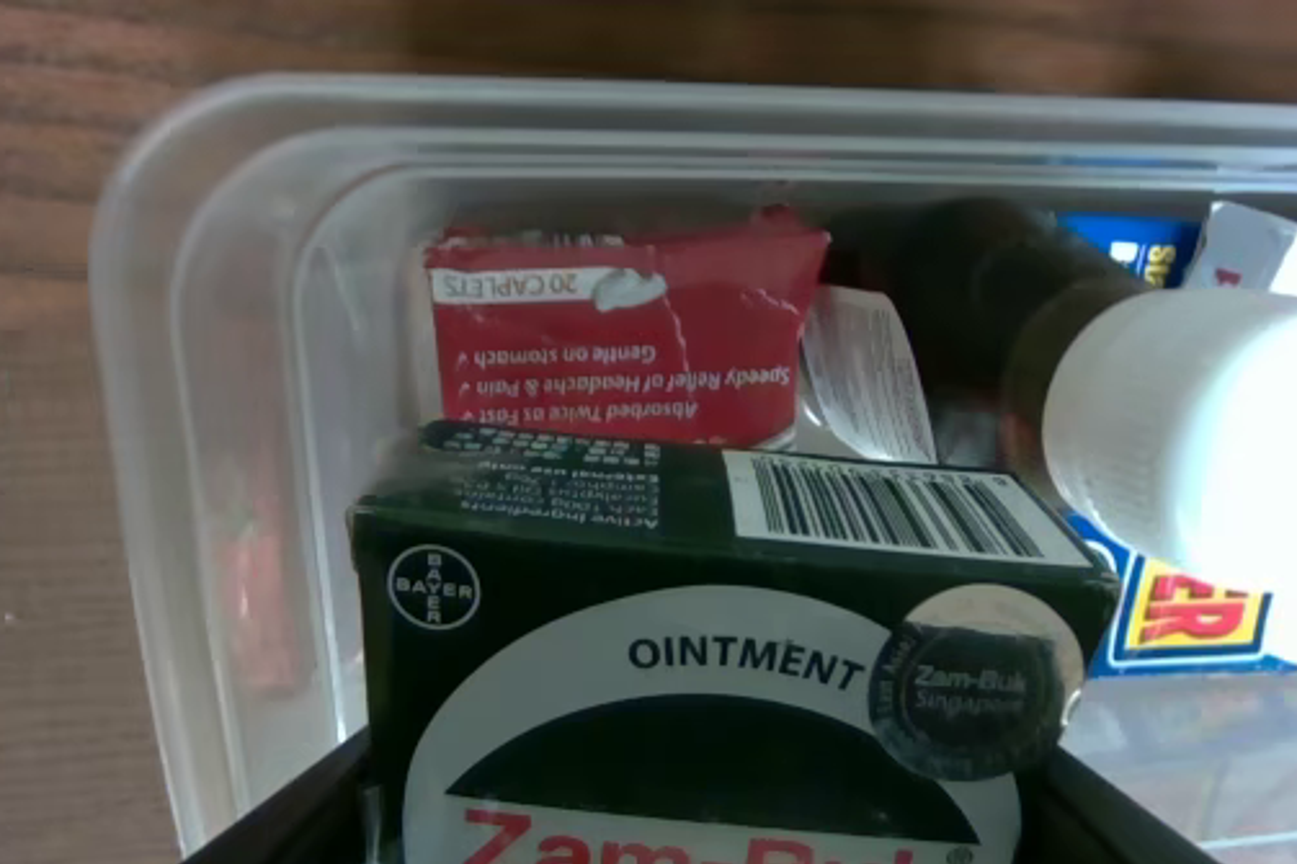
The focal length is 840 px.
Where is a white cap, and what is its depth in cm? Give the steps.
Location: (1269, 424)
Edge pixels: (1267, 295), (1267, 586)
Span in pixels = 586 - 295 = 291 px
True span ≈ 2.9 cm
Distance = focal length * true span / span in pixels = 840 * 2.9 / 291 = 8.4 cm
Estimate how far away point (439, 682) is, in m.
0.069
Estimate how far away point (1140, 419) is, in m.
0.082
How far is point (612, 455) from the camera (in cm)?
8.1
